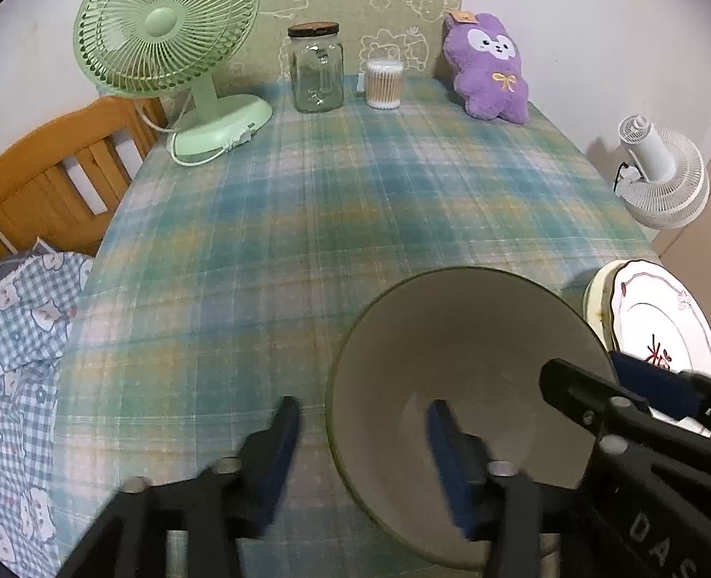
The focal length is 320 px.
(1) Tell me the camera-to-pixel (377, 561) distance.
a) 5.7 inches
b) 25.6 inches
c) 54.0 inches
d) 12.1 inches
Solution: a)
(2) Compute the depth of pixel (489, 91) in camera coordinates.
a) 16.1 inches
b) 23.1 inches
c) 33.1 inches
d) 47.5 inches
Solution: a)
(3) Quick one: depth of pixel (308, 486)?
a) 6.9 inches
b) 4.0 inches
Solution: a)
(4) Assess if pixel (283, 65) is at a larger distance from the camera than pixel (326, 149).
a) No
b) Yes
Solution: b)
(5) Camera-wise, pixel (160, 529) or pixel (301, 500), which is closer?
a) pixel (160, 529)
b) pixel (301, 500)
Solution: a)
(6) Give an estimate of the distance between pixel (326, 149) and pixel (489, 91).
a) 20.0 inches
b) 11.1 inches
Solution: b)
